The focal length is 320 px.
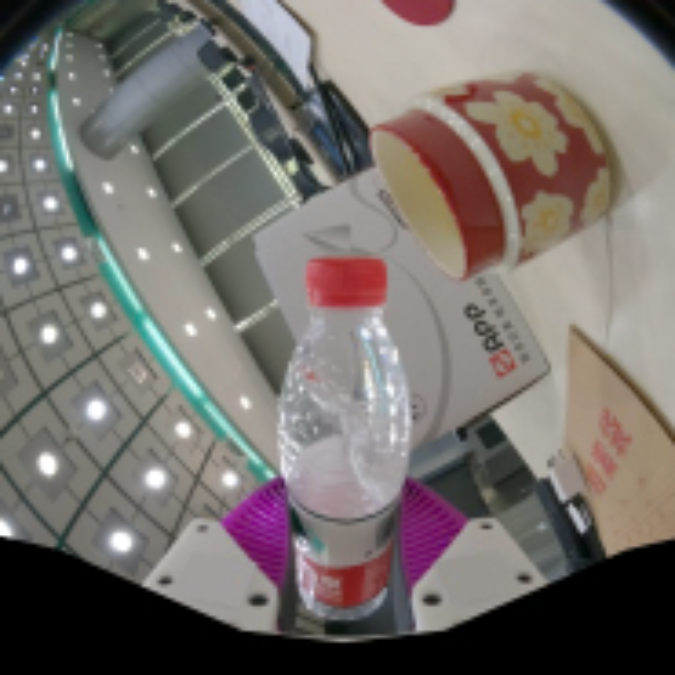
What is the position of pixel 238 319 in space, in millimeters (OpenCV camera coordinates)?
(-1677, -321, 5256)

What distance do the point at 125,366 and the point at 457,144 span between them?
310.9 cm

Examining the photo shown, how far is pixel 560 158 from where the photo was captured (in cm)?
7.9

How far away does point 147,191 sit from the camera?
13.920 ft

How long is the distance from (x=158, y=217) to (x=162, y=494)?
165.98 inches

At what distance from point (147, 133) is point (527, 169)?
739.1 centimetres

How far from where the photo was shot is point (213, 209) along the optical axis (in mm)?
4953

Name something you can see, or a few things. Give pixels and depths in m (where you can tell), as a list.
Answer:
- capped water bottle (341, 439)
- red cup (508, 158): 0.081 m

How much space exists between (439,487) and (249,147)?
6.201 meters

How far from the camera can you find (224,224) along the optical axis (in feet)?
16.385

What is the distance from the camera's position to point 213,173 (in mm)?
4824

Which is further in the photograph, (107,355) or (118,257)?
(118,257)

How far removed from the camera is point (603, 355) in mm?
163

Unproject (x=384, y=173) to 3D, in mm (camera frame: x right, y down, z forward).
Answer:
(23, -81, 140)

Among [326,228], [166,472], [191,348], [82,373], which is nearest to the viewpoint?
[326,228]

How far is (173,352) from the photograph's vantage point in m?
3.243

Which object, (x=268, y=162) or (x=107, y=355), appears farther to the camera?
(x=268, y=162)

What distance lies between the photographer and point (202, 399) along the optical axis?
135.39 inches
